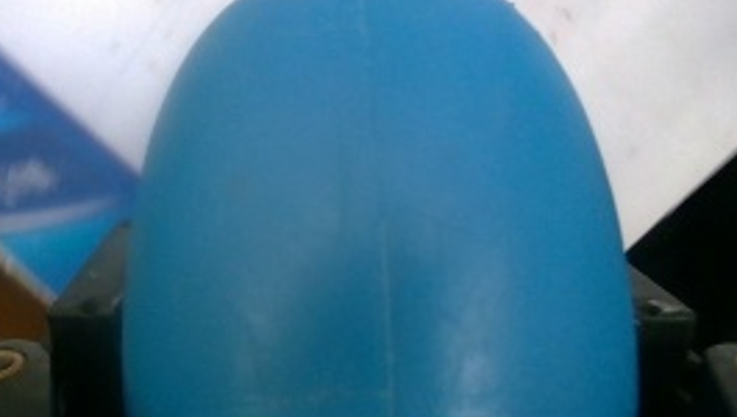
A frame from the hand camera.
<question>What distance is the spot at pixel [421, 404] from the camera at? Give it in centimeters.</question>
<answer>6.0</answer>
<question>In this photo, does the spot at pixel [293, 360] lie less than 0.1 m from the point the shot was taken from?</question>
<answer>Yes</answer>
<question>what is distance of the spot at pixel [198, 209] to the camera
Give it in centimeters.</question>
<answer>6.8</answer>
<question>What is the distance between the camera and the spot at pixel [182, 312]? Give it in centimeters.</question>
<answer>6.5</answer>
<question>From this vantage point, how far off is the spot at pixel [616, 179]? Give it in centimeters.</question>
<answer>37.0</answer>
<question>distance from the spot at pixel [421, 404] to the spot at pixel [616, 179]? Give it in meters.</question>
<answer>0.339</answer>
